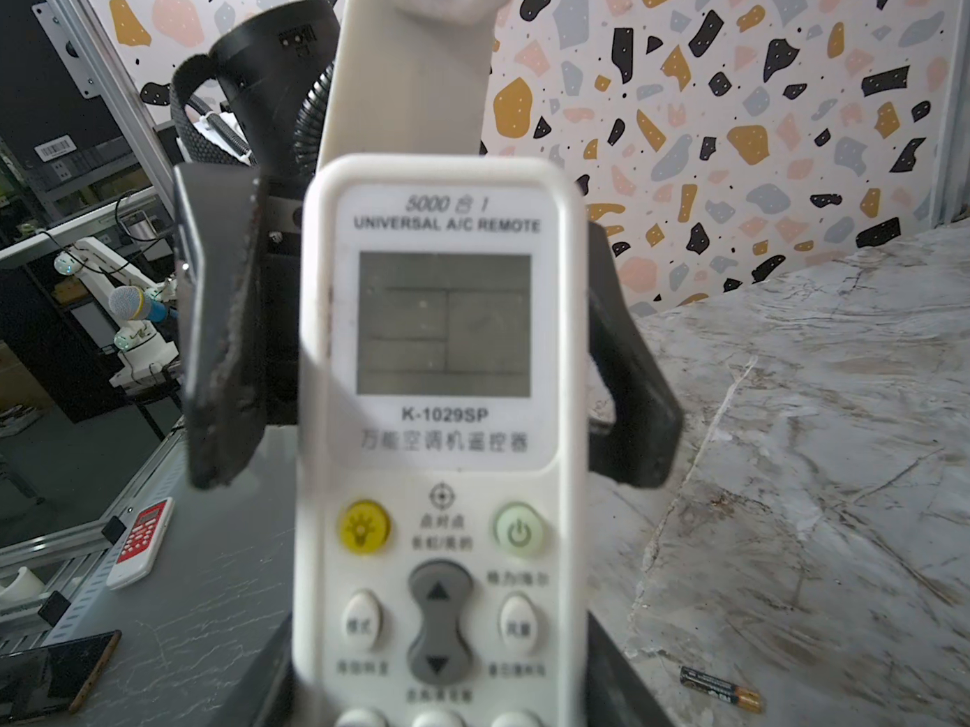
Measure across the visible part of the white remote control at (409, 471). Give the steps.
Real size ~ 4.7 cm
Opposite edges: (298, 471), (586, 473)
Size in the image = sqrt((586 - 298)**2 + (473 - 471)**2) = 288 px
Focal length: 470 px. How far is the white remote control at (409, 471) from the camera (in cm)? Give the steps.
Distance from the camera = focal length * real size / size in the image = 470 * 4.7 / 288 = 7.7 cm
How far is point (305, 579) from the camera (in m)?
0.076
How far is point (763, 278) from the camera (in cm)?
72.3
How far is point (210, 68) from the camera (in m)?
0.187
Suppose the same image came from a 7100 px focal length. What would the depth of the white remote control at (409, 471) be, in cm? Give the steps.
Distance from the camera = focal length * real size / size in the image = 7100 * 4.7 / 288 = 115.9 cm
